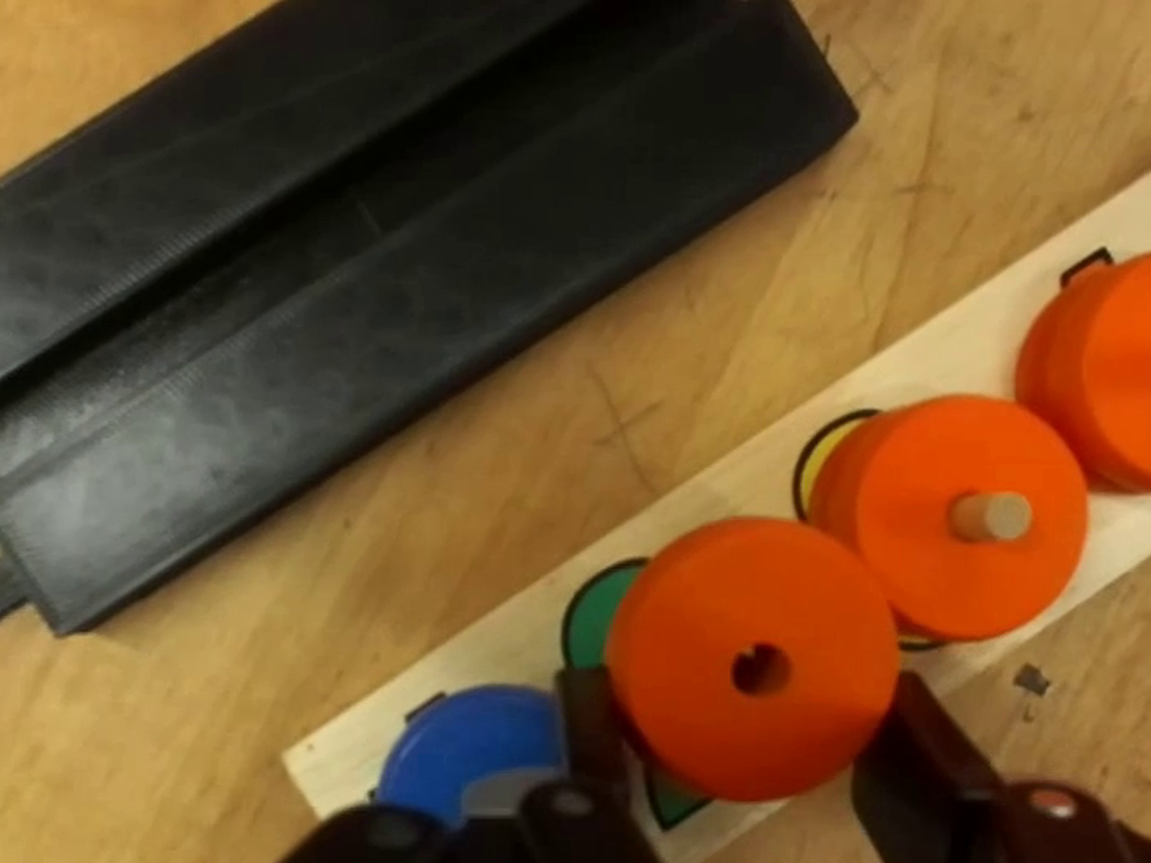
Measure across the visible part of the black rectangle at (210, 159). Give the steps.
True size: about 2.5 cm
Endpoints: (158, 78), (249, 218)
Size in pixels = sqrt((249 - 158)^2 + (218 - 78)^2) = 167 px
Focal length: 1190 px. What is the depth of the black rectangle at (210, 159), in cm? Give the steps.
Depth = focal length * true size / size in pixels = 1190 * 2.5 / 167 = 17.8 cm
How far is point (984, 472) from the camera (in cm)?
16.9
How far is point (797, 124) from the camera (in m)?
0.188
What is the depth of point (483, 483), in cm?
19.9
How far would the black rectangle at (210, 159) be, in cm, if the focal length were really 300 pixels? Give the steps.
Depth = focal length * true size / size in pixels = 300 * 2.5 / 167 = 4.5 cm
